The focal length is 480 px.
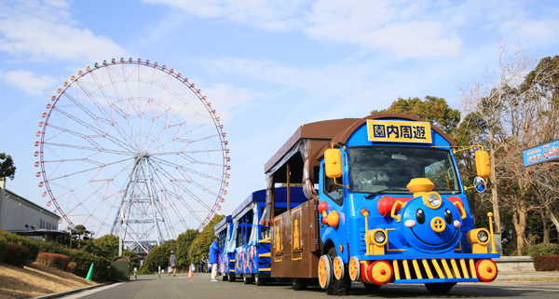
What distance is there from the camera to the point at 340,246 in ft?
24.6

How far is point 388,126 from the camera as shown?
309 inches

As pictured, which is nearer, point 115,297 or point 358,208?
point 358,208

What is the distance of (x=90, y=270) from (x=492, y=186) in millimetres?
20276

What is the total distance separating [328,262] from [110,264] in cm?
1855

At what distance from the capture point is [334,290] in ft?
26.1

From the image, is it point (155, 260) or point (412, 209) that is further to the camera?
point (155, 260)

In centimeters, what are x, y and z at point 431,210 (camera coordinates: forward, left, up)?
(675, -215, -87)

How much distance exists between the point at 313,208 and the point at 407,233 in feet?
7.55

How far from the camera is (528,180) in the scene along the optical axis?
82.0 ft

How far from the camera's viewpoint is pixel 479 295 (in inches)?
304

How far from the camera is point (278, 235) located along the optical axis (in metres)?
11.5

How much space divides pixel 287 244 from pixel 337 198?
301 cm

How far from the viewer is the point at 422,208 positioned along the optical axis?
6758 millimetres

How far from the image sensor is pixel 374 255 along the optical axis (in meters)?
6.63

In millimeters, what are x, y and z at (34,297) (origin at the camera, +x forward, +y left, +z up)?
(9617, 4934, -2977)

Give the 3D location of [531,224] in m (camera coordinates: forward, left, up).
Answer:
(33.84, -17.82, -5.27)

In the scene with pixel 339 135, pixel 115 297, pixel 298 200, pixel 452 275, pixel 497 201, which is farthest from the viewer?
pixel 497 201

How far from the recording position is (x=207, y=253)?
65.3m

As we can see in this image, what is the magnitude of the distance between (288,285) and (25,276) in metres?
7.20

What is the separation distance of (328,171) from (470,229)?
2277mm

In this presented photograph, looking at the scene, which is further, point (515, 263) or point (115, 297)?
point (515, 263)

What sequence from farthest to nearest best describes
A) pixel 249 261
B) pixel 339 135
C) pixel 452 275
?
pixel 249 261
pixel 339 135
pixel 452 275
